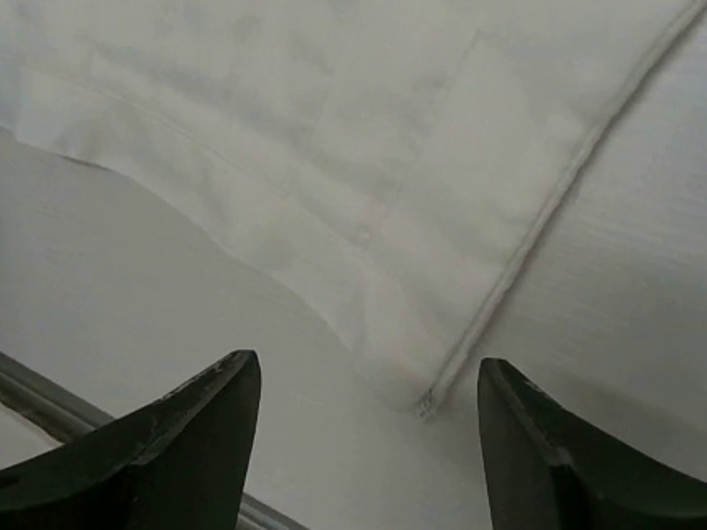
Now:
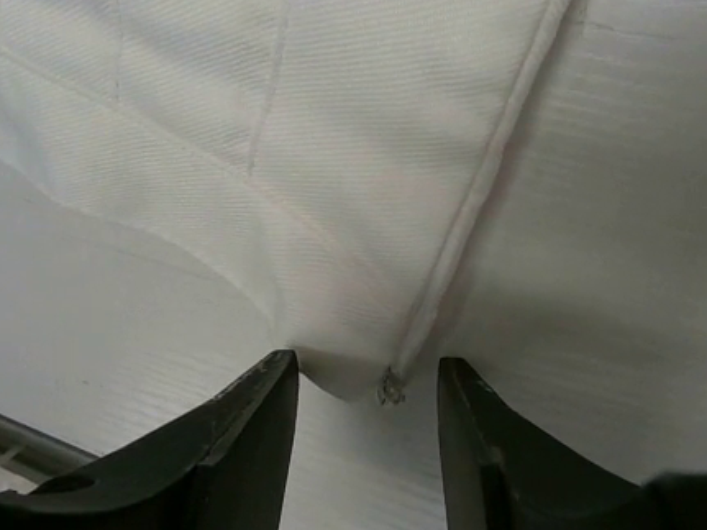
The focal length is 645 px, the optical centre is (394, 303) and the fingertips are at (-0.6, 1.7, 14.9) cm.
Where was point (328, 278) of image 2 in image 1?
[403, 325]
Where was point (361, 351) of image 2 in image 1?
[414, 375]
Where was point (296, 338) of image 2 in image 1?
[369, 365]
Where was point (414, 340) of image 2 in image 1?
[452, 370]
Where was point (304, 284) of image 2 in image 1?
[385, 328]
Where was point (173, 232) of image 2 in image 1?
[296, 283]
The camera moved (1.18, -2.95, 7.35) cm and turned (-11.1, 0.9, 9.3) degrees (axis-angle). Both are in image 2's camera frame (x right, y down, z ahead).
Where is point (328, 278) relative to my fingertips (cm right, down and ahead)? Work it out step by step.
Match in image 1: (403, 325)
Lens distortion: small
Without the rotation = (403, 325) rotated by (11.1, -0.9, -9.3) degrees = (386, 199)
Disparity in y = 199 − 278 = -79 px
Pixels from centre = 199 − 303 = -104 px
Depth = (focal length × move down − pixels from centre × move ahead) ÷ disparity = (645 × (-2.95) − (-104) × 7.35) ÷ (-79) = (-1902.75 − (-764.4)) ÷ (-79) = -1138.35 ÷ (-79) = 14.4 cm
Right of the camera = (x − centre x) × depth ÷ focal length = (328 − 394) × 14.4 ÷ 645 = -1.5 cm
Down from the camera = (y − centre y) × depth ÷ focal length = (278 − 303) × 14.4 ÷ 645 = -0.6 cm
From the fingertips = (right, down, depth) − fingertips = (-1.5, -0.6, 14.4) − (-0.6, 1.7, 14.9) = (-0.9, -2.3, -0.5) cm
Is that point where the fingertips would close? no
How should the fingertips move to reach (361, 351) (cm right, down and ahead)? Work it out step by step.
Match in image 1: (414, 375)
Lens distortion: small
Without the rotation = (414, 375) rotated by (11.1, -0.9, -9.3) degrees = (405, 247)
Disparity in y = 247 − 351 = -104 px
Pixels from centre = 247 − 303 = -56 px
Depth = (focal length × move down − pixels from centre × move ahead) ÷ disparity = (645 × (-2.95) − (-56) × 7.35) ÷ (-104) = (-1902.75 − (-411.6)) ÷ (-104) = -1491.15 ÷ (-104) = 14.3 cm
Right of the camera = (x − centre x) × depth ÷ focal length = (361 − 394) × 14.3 ÷ 645 = -0.7 cm
Down from the camera = (y − centre y) × depth ÷ focal length = (351 − 303) × 14.3 ÷ 645 = 1.1 cm
From the fingertips = (right, down, depth) − fingertips = (-0.7, 1.1, 14.3) − (-0.6, 1.7, 14.9) = (-0.1, -0.6, -0.6) cm
Is that point where the fingertips would close? yes
